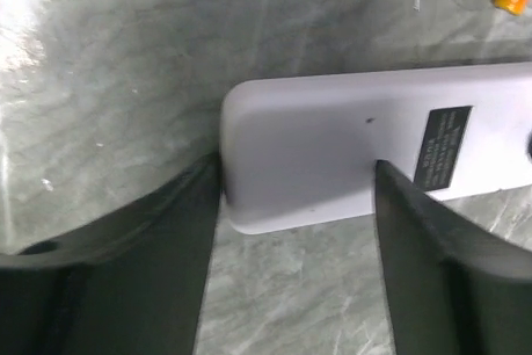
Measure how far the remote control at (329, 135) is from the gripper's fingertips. It measures 0.7 inches.
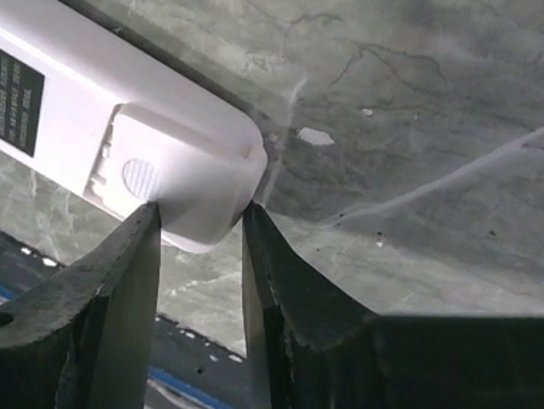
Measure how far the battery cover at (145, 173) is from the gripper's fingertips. It measures 0.8 inches.
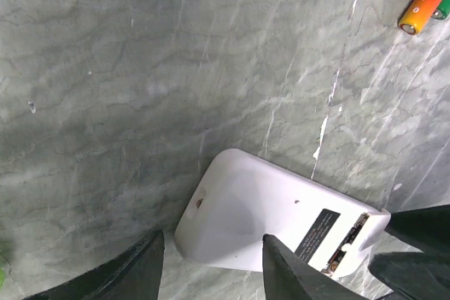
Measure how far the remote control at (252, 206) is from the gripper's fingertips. It measures 0.9 inches.
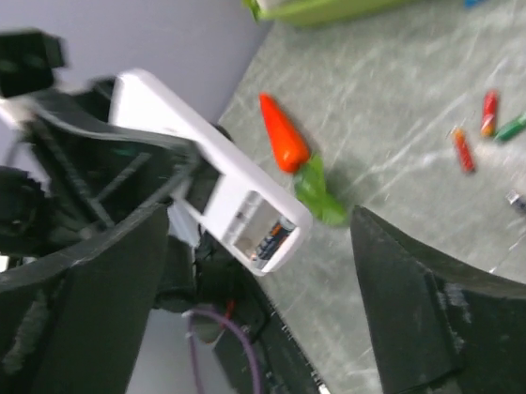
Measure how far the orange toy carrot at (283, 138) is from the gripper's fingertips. It measures 14.2 inches.
